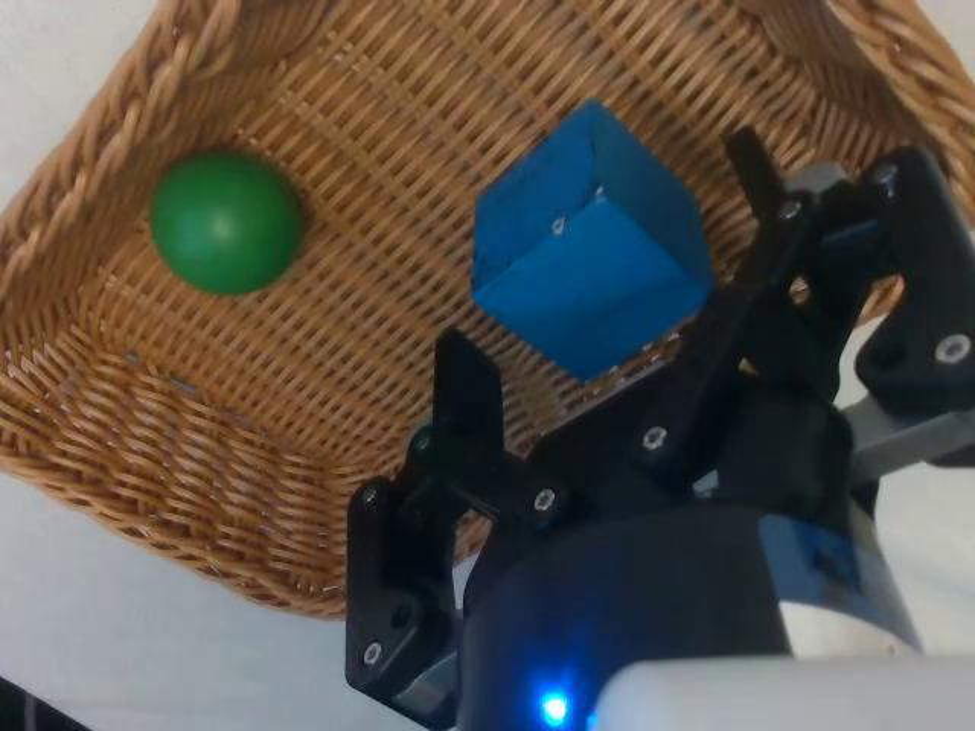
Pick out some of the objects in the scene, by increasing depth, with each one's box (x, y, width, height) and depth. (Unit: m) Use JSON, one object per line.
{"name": "blue cube", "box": [472, 102, 241, 277], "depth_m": 0.242}
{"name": "green ball", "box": [151, 152, 152, 143], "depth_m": 0.266}
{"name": "brown wicker basket", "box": [0, 0, 975, 617], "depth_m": 0.366}

